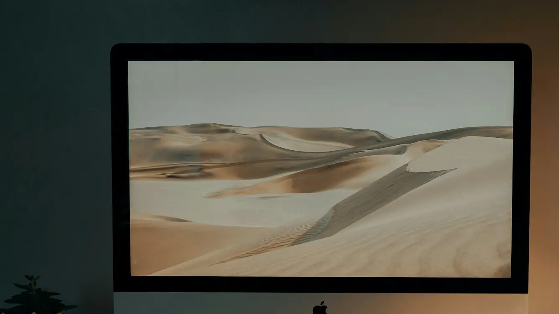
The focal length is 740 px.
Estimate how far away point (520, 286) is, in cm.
113.1
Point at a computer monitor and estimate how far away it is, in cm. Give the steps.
Location: (322, 190)
Opposite edges: (114, 187), (527, 190)
Size in pixels = √((527 − 114)² + (190 − 187)²) = 413 px
Real size ≈ 63.4 cm
Distance from the camera = focal length × real size ÷ size in pixels = 740 × 63.4 ÷ 413 = 113.6 cm
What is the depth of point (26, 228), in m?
1.345
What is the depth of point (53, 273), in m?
1.349
